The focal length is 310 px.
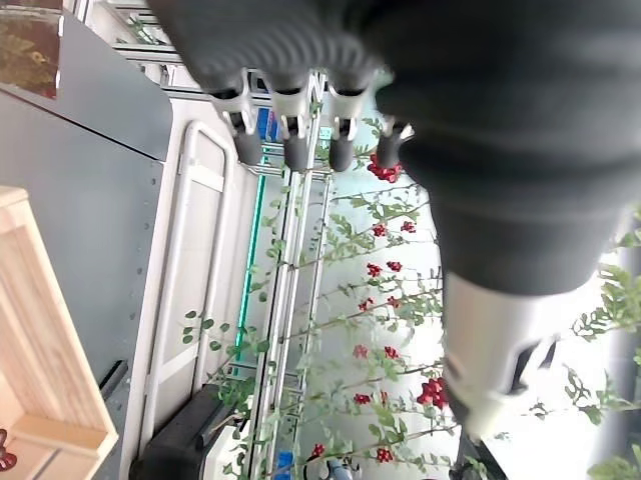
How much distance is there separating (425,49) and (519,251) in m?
0.040

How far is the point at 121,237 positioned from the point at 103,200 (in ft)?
0.273

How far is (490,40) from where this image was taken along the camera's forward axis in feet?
0.151

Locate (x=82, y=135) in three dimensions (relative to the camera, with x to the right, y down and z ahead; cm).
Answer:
(-37.1, -18.6, 48.0)

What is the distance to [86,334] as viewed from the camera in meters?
0.549

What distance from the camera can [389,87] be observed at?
0.063 metres

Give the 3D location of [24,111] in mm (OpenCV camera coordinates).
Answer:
(-373, -181, 386)

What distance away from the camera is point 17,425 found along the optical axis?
417 millimetres

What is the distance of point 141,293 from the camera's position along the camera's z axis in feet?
2.261

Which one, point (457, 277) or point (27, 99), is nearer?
point (457, 277)

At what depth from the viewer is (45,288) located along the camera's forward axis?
31.6 centimetres

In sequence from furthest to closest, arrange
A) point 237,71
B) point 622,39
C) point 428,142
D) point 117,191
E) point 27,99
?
point 117,191 > point 27,99 > point 237,71 > point 428,142 > point 622,39

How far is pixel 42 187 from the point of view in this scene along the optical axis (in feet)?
1.403

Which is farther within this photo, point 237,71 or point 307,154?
point 307,154

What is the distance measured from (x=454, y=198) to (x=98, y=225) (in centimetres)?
63.5

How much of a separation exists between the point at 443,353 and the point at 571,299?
0.113ft

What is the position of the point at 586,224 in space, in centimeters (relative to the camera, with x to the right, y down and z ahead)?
(4.6, -0.6, 5.6)

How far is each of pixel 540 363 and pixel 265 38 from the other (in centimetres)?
9.6

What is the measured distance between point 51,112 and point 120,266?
0.286 metres

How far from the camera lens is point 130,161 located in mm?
596

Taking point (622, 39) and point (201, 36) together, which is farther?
point (201, 36)

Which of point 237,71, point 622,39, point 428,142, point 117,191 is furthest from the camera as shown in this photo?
point 117,191

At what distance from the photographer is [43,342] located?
35.8 centimetres
